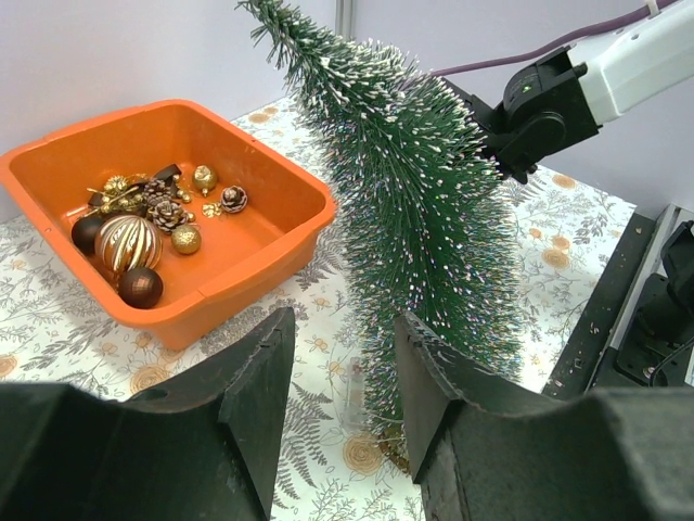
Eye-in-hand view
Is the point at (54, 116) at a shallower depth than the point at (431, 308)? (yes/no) no
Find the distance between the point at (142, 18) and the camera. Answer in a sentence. The depth of the point at (142, 18) is 61.0 cm.
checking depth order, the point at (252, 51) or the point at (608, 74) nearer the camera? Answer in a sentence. Of the point at (252, 51) and the point at (608, 74), the one in front from the camera's view is the point at (608, 74).
